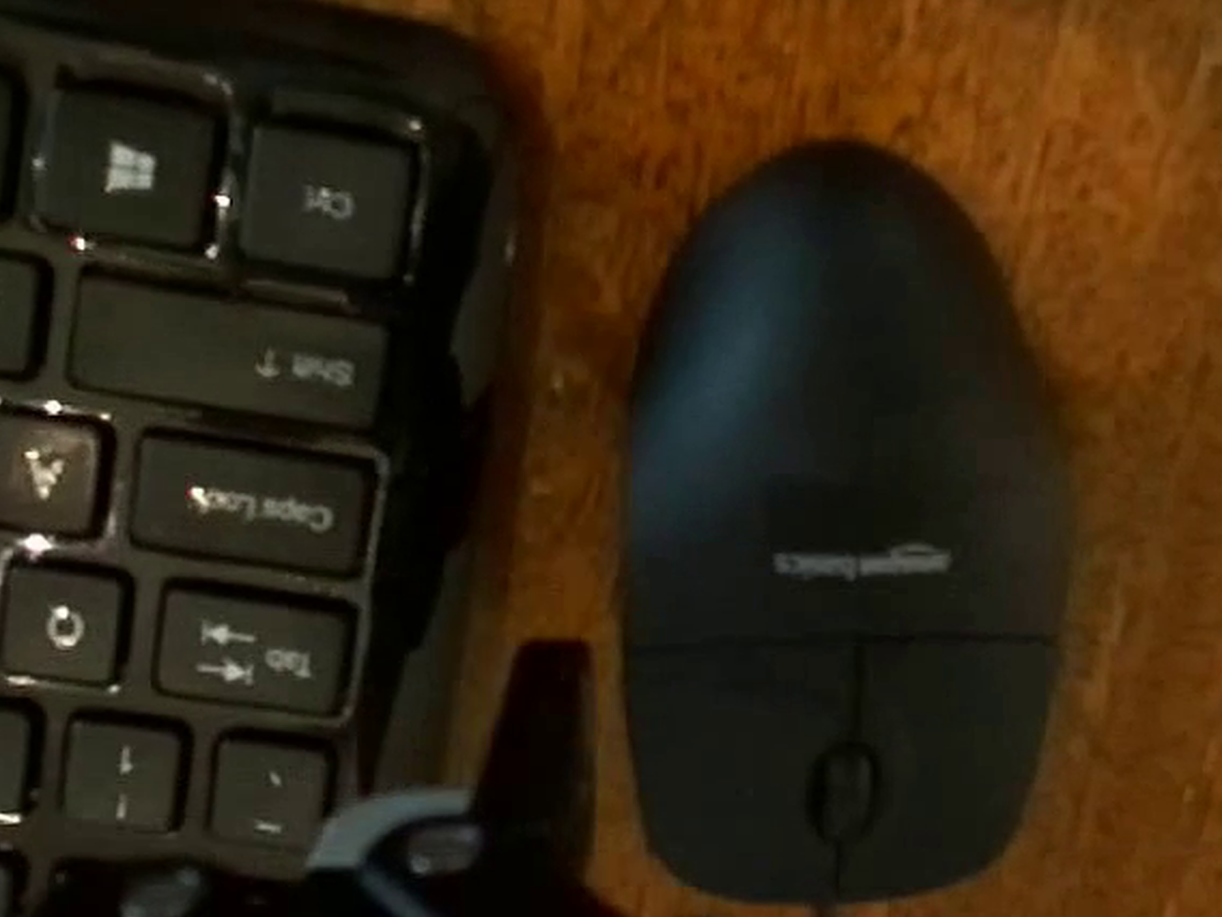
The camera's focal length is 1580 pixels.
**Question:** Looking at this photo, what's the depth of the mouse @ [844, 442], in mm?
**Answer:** 196 millimeters

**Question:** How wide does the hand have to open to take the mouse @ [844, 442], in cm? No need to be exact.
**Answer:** 6 centimeters

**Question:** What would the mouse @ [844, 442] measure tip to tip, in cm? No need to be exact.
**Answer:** 10 centimeters

